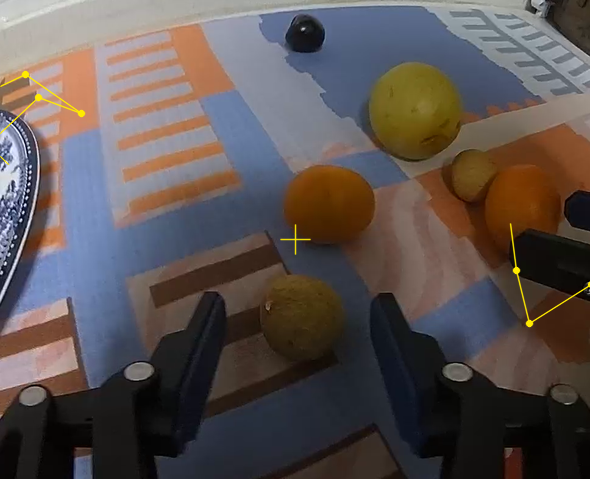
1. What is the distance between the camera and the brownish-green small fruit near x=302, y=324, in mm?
113 millimetres
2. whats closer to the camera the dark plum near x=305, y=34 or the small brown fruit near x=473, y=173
The small brown fruit
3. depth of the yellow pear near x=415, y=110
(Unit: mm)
159 millimetres
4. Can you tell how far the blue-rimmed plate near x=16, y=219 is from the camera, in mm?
133 millimetres
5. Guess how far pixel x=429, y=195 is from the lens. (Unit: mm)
176 millimetres
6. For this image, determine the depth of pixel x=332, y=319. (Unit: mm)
115 millimetres
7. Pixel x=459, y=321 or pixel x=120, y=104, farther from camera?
Pixel x=120, y=104
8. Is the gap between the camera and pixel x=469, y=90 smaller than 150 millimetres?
No
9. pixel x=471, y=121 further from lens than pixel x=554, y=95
No
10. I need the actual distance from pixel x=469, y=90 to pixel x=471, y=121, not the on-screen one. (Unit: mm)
42 millimetres
